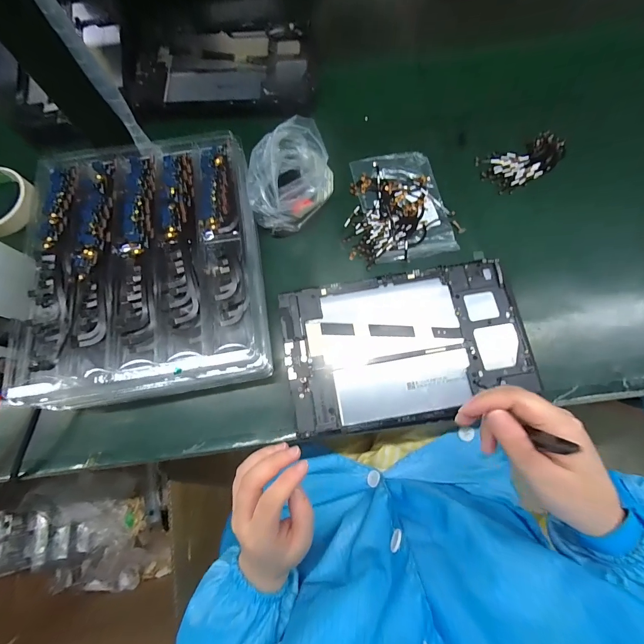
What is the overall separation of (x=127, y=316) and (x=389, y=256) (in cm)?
28.1

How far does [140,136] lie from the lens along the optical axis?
0.379 metres

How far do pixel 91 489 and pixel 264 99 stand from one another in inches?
30.00

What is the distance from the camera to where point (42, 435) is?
0.358m

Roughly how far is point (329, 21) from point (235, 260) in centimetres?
95.8

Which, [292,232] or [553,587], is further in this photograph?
[292,232]

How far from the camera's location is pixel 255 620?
280 millimetres

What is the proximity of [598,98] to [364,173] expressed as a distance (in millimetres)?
394

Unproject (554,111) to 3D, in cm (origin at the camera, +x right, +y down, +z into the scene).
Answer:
(38.1, -34.5, 54.2)

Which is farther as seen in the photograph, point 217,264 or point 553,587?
point 217,264

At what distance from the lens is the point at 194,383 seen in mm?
319

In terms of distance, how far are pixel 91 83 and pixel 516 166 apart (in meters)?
0.477

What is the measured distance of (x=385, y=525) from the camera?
1.083 feet

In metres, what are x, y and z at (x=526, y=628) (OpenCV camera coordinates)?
(0.130, 0.195, 0.211)

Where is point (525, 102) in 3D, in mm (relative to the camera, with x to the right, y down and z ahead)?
(353, -380, 572)

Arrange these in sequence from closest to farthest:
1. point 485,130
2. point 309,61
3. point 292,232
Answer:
point 292,232
point 309,61
point 485,130

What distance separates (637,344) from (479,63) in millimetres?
561

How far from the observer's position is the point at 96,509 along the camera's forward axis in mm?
629

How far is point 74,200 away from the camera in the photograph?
356 mm

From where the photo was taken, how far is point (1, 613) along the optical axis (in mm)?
576

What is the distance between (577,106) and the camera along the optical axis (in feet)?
1.690

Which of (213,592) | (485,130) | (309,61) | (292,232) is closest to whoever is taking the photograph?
(213,592)

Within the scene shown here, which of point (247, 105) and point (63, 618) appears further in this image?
point (63, 618)
